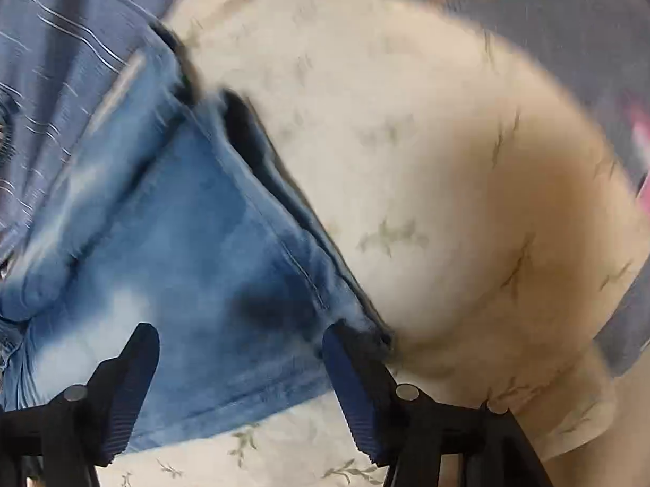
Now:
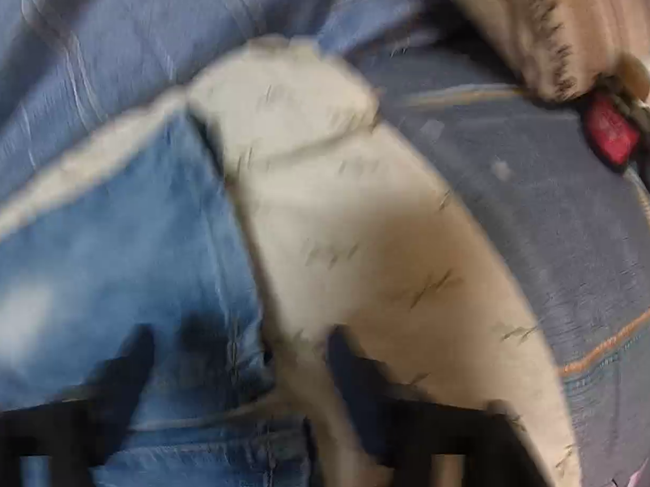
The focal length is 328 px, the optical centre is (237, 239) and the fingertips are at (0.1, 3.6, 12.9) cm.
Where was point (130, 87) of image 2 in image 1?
[132, 36]
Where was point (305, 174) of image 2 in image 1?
[237, 20]
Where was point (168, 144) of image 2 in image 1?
[161, 58]
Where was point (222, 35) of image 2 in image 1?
out of view
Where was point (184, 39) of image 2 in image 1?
out of view
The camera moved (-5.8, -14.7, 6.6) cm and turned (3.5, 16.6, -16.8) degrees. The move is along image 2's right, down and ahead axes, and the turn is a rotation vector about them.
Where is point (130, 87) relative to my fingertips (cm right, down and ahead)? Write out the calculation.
In image 1: (132, 36)
Lens distortion: too large to triangulate
Estimated depth ≈ 24.5 cm
Right of the camera ≈ -9.1 cm
Down from the camera ≈ -12.9 cm
From the fingertips = (right, down, depth) − fingertips = (-9.1, -12.9, 24.5) − (0.1, 3.6, 12.9) = (-9.2, -16.5, 11.6) cm
Between the fingers? no
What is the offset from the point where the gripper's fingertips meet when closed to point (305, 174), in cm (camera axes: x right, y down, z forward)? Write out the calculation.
In image 1: (237, 20)
Lens distortion: too large to triangulate
Estimated depth ≈ 17.5 cm
Right of the camera ≈ 3.7 cm
Down from the camera ≈ -3.6 cm
From the fingertips = (right, down, depth) − fingertips = (3.7, -3.6, 17.5) − (0.1, 3.6, 12.9) = (3.6, -7.2, 4.6) cm
Between the fingers? no
